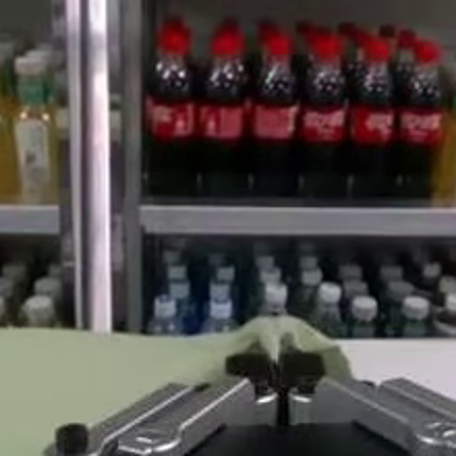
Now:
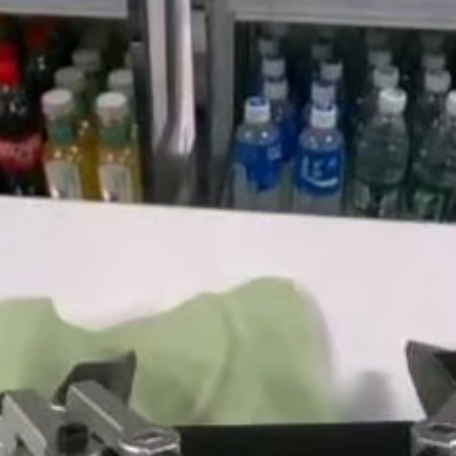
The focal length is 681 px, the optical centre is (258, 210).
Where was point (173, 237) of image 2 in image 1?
[117, 356]
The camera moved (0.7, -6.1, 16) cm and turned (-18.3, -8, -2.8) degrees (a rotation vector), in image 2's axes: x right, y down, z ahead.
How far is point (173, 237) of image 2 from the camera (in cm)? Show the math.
In image 1: (117, 356)
Lens distortion: small
Corrected for the turn = (117, 356) rotated by (18.3, 8, 2.8) degrees = (215, 131)
Parallax in y = 131 - 237 = -106 px
Pixels from centre = 131 - 210 = -79 px
Depth = (focal length * move down - pixels from centre * move ahead) / parallax = (681 * (-6.1) - (-79) * 16) / (-106) = (-4154.1 - (-1264)) / (-106) = -2890.1 / (-106) = 27.3 cm
